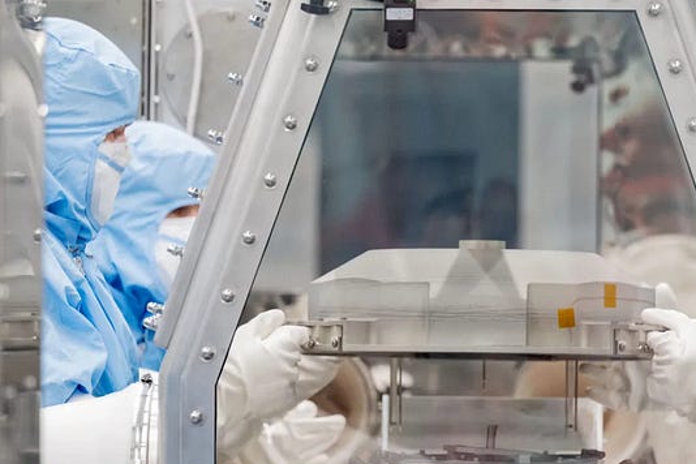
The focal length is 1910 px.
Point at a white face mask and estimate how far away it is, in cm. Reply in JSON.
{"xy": [107, 179], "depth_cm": 310.0}
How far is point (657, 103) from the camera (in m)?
2.160
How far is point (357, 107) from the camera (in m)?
2.193
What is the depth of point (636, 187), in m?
2.214
